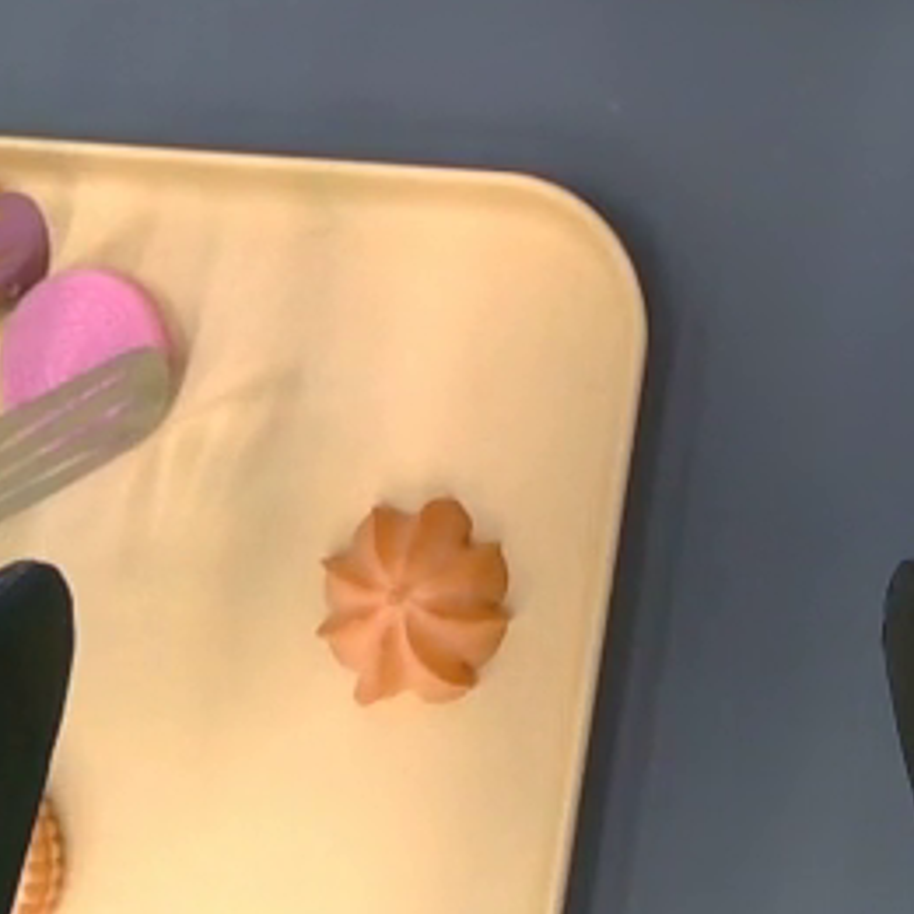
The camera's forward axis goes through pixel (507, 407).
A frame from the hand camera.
If the camera's axes are x right, y down, z forward, what are the coordinates of the orange flower-shaped cookie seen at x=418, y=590 relative to the camera, in cm? (-1.8, 3.8, 28.4)
Assuming the axes x right, y down, z forward, what is the location of the pink disc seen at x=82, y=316 in cm relative to the camera? (-10.0, -2.1, 32.3)
